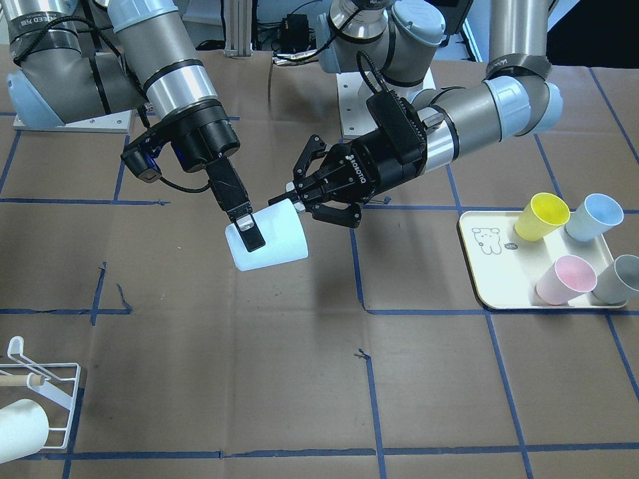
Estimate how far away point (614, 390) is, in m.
0.816
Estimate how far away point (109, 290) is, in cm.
86.3
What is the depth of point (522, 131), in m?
0.678
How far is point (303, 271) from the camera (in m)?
0.903
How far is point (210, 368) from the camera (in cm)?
80.0
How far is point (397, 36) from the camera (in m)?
0.933
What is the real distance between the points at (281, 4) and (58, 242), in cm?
196.6
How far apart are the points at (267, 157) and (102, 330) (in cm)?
50.2
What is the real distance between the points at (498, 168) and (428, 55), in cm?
30.3
